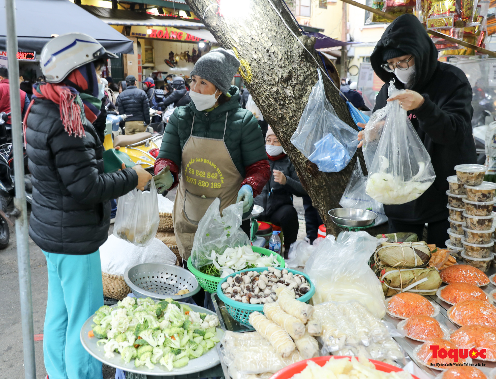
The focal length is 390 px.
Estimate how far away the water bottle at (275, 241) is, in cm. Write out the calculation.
Edge pixels: (275, 230), (274, 251)
True size ≈ 21.4 cm
Size in the image = √((275 − 274)² + (251 − 230)²) = 21 px
Distance from the camera = focal length × true size / size in the image = 390 × 21.4 / 21 = 397.4 cm
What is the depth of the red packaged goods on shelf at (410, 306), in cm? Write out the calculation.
Edge pixels: (387, 309), (433, 305)
True size ≈ 21.1 cm
Size in the image = √((433 − 387)² + (309 − 305)²) = 46 px
Distance from the camera = focal length × true size / size in the image = 390 × 21.1 / 46 = 178.9 cm
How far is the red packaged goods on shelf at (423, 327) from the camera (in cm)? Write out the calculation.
Edge pixels: (403, 328), (441, 328)
True size ≈ 15.5 cm
Size in the image = 441 − 403 = 38 px
Distance from the camera = focal length × true size / size in the image = 390 × 15.5 / 38 = 159.1 cm
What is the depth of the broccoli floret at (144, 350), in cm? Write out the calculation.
Edge pixels: (136, 353), (153, 347)
True size ≈ 7.4 cm
Size in the image = √((153 − 136)² + (353 − 347)²) = 18 px
Distance from the camera = focal length × true size / size in the image = 390 × 7.4 / 18 = 160.3 cm
